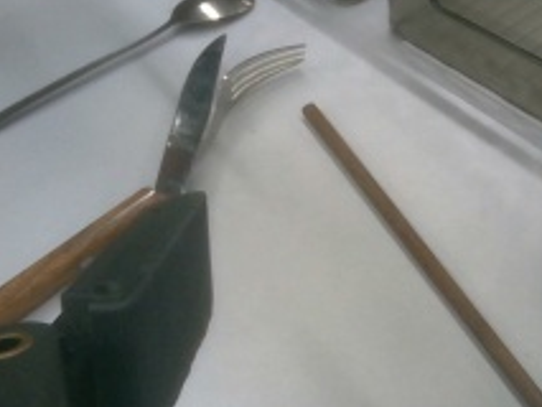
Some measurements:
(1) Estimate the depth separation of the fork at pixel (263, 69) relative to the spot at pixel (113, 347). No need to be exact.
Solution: 207 millimetres
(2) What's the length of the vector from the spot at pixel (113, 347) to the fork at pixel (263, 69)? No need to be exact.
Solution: 224 millimetres
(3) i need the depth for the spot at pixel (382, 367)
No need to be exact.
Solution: 181 millimetres
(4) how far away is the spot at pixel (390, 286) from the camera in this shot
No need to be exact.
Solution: 199 millimetres
